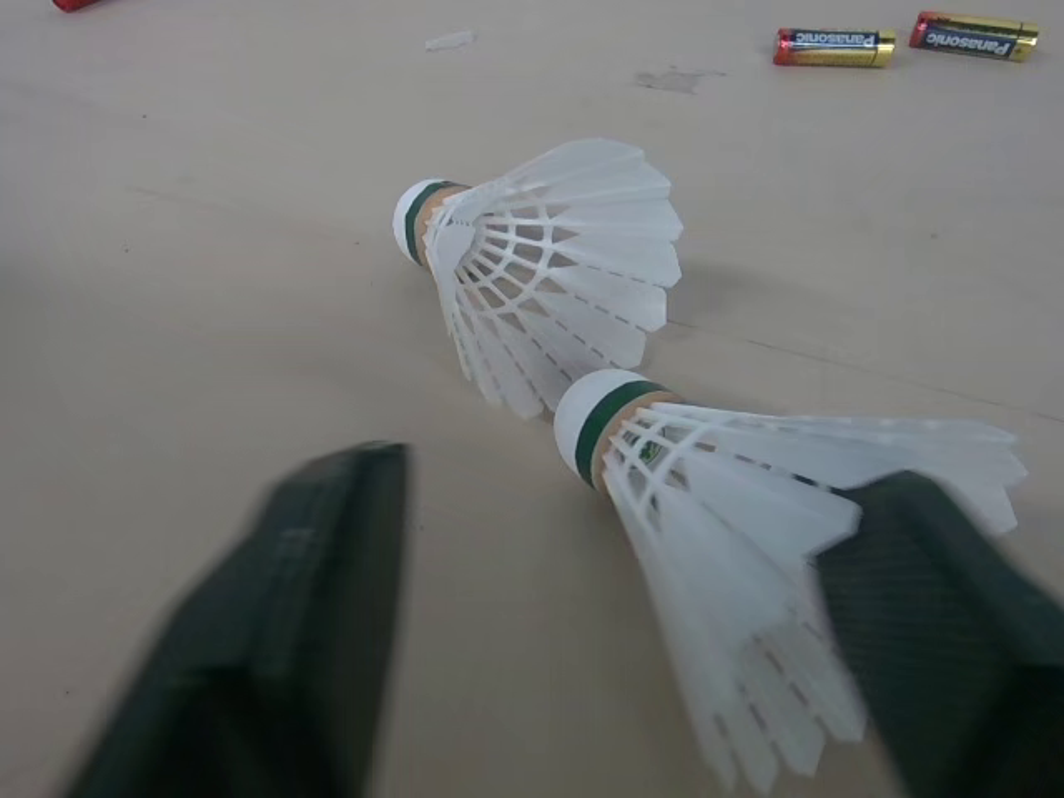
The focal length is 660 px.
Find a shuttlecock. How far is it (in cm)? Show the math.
Position in the image: (552, 265)
Edges: (445, 316), (667, 203)
Apparent size = sqrt((667 - 445)^2 + (316 - 203)^2) = 249 px
Actual size: about 6.0 cm
Distance from the camera = focal length * actual size / apparent size = 660 * 6.0 / 249 = 15.9 cm
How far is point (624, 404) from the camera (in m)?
0.12
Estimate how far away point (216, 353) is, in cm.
15.7
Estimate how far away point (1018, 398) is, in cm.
14.0
